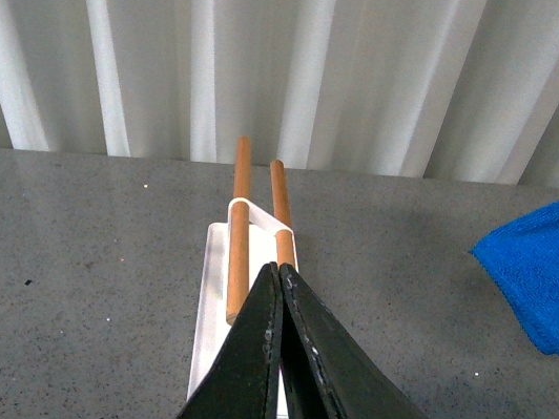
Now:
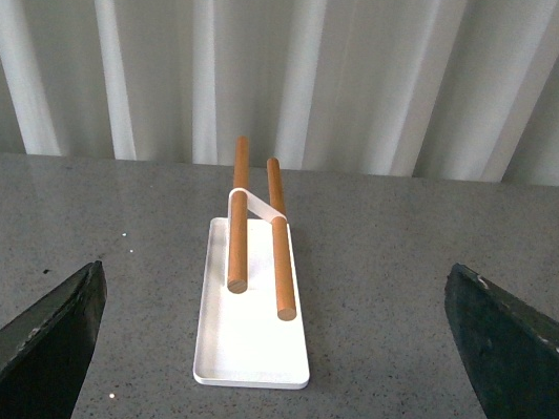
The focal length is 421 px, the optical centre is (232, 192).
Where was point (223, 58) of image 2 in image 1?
[223, 48]
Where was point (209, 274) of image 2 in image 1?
[206, 287]
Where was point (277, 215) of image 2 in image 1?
[282, 228]
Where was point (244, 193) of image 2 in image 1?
[245, 204]
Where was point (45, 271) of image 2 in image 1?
[27, 282]
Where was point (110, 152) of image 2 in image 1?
[103, 147]
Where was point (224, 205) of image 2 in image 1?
[223, 209]
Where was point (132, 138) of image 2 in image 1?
[126, 133]
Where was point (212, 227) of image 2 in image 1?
[210, 233]
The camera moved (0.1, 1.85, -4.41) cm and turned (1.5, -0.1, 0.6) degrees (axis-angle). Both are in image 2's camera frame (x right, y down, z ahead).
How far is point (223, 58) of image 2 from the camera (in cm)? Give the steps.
In image 1: (223, 48)
Lens distortion: small
Without the rotation = (223, 48) rotated by (-1.5, 0.1, -0.6) degrees = (222, 60)
Shift in y = 60 - 58 = 2 px, too small to triangulate
Estimated depth ≈ 62.1 cm
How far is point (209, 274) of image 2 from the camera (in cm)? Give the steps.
In image 1: (206, 287)
Lens distortion: small
Without the rotation = (206, 287) rotated by (-1.5, 0.1, -0.6) degrees = (208, 299)
Shift in y = 299 - 274 = 25 px
Pixels from centre = 299 - 192 = 107 px
Depth = (focal length · move down - pixels from centre · move ahead) / shift = (421 · 1.85 - 107 · (-4.41)) / 25 = (778.85 - (-471.87)) / 25 = 1250.72 / 25 = 50.0 cm
